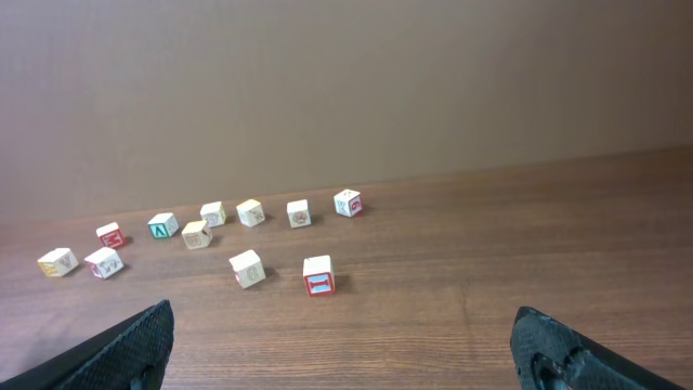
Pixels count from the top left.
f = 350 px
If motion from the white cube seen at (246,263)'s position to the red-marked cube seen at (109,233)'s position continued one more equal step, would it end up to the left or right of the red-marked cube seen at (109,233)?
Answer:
Left
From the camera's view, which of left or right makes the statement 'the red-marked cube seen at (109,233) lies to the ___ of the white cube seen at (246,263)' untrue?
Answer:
Right
